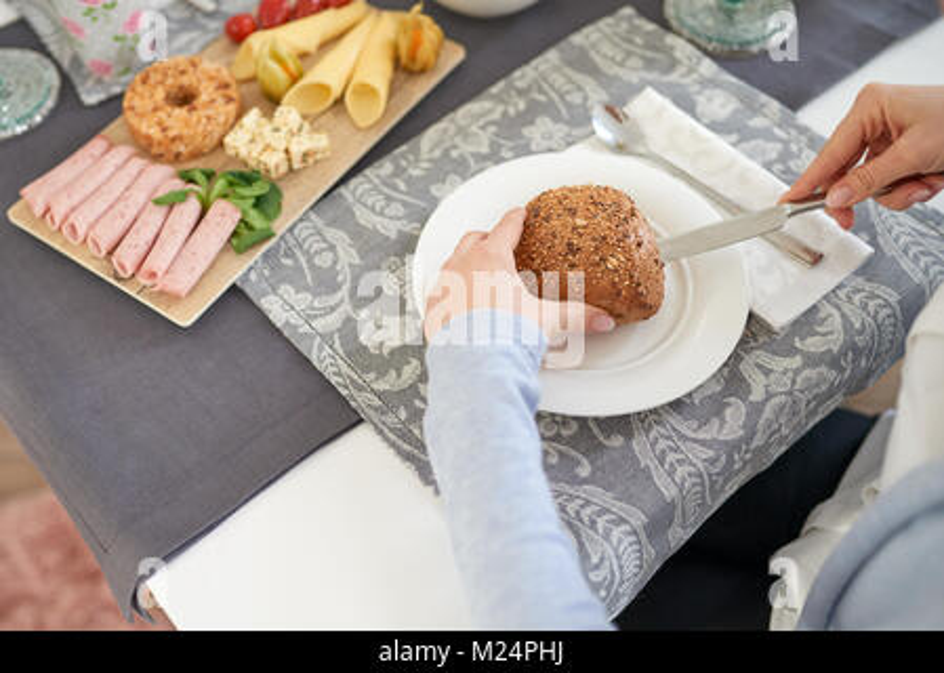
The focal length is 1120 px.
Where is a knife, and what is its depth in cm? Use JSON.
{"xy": [739, 228], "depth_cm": 79.4}
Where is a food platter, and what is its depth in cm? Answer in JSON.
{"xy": [289, 186], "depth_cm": 91.5}
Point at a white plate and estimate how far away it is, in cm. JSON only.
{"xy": [631, 345], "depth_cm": 78.4}
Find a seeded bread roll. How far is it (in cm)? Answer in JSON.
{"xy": [593, 249], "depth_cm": 76.1}
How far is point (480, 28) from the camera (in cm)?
104.0
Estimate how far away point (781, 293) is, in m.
0.825
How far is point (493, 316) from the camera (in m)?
0.713
